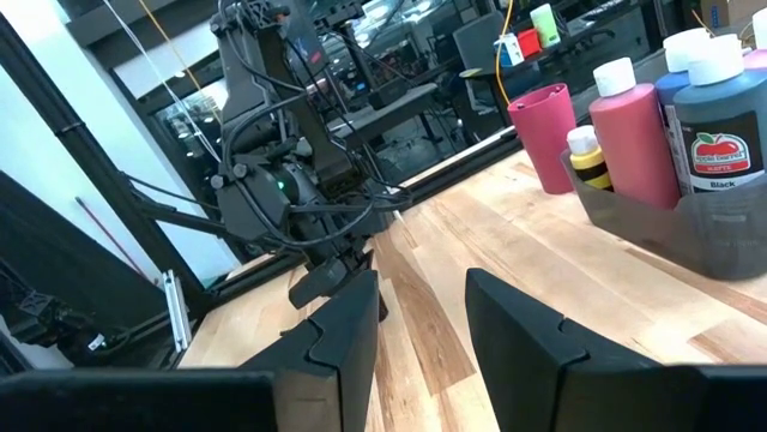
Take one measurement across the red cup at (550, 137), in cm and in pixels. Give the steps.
Physical size ≈ 14.4 cm
Edges: (534, 90), (568, 190)
Size in pixels = √((568 - 534)² + (190 - 90)²) = 106 px
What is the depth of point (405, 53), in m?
3.852
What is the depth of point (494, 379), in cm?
8.5
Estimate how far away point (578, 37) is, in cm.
238.1
